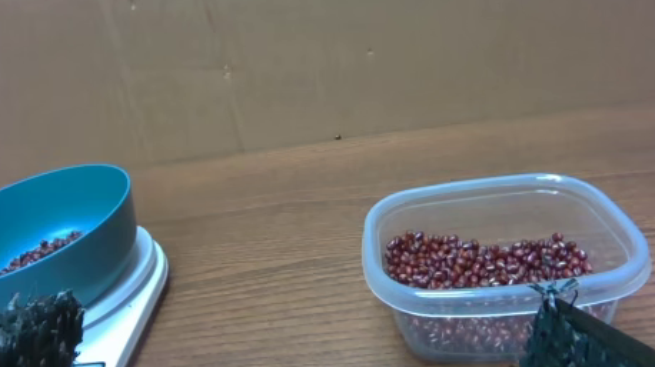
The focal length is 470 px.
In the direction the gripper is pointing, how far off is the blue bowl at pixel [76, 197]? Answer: about 12.1in
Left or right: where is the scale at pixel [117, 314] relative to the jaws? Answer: left
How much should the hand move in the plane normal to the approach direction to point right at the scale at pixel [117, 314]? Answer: left by 5.9in, down by 7.6in
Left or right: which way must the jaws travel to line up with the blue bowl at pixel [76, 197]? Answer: left
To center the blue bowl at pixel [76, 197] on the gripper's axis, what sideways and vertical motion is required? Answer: left by 8.8in, down by 6.0in
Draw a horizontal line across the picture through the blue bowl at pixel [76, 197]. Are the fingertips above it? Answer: no
